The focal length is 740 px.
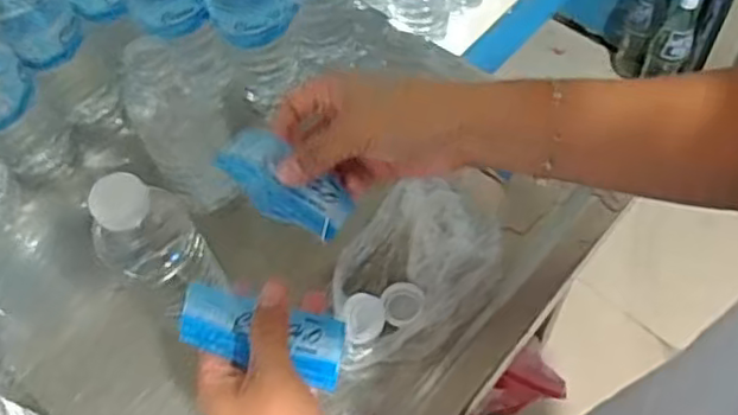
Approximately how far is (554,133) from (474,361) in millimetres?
192

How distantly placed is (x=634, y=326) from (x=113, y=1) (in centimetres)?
114.2

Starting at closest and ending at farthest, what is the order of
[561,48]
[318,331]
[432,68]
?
[318,331], [432,68], [561,48]

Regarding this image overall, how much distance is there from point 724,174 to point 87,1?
465 mm

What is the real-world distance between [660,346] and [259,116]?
3.447 ft

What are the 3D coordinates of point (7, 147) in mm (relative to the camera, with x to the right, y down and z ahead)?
(-286, -47, 588)

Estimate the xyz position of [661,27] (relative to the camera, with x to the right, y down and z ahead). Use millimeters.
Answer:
(607, -373, 1543)

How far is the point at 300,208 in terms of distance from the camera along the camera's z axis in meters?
0.436

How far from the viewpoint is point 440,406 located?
0.514m

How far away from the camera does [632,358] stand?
4.622 ft

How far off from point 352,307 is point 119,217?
183mm

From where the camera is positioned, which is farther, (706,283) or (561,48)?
(561,48)

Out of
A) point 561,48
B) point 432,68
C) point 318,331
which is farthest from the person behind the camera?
point 561,48

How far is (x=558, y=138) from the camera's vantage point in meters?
0.410

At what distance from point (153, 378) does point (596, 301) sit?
105.3cm

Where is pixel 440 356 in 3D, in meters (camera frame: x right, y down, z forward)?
(0.050, 0.104, 0.521)

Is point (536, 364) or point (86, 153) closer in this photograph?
point (86, 153)

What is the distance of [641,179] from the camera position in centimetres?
42.5

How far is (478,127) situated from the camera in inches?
16.29

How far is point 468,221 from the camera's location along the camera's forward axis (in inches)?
21.81

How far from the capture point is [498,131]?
413mm

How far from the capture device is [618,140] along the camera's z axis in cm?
40.8
